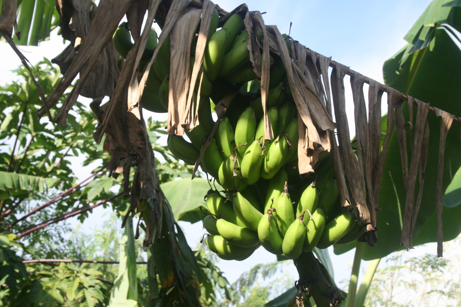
> How far is the green banana at 279,151 away from the green banana leaf at 186,198? Measure in metres. Format: JSON
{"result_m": 0.87}
> Range to the green banana at 279,151? Measure in metres. Format: JSON
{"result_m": 0.82}
> How far away does the green banana leaf at 186,198 sit from the point where this was shot? Measure in metres. Format: JSON
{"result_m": 1.63}
